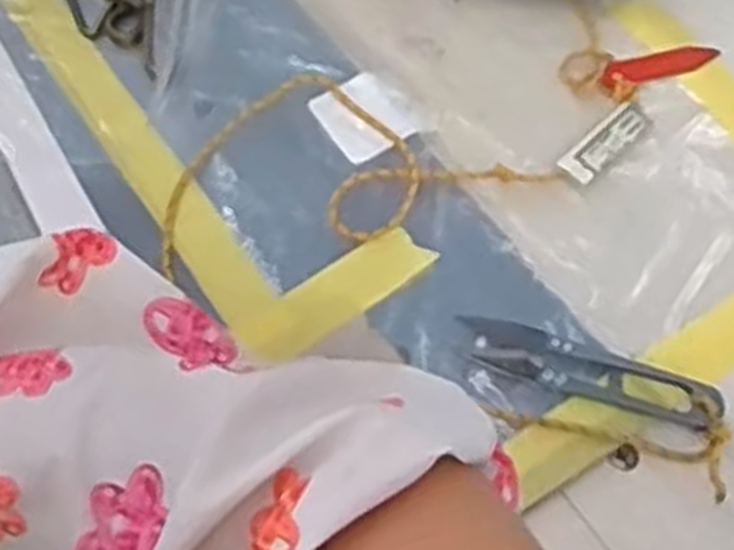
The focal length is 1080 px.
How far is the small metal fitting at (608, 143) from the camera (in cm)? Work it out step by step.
Edges: (567, 177), (644, 110)
Real size ≈ 4.5 cm
Size in the image = √((644 - 567)² + (177 - 110)²) = 102 px
Depth = focal length × real size / size in the image = 1080 × 4.5 / 102 = 47.6 cm
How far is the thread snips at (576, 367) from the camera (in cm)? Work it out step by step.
Edges: (460, 323), (725, 411)
Real size ≈ 10.8 cm
Size in the image = √((725 - 460)² + (411 - 323)²) = 279 px
Depth = focal length × real size / size in the image = 1080 × 10.8 / 279 = 41.8 cm
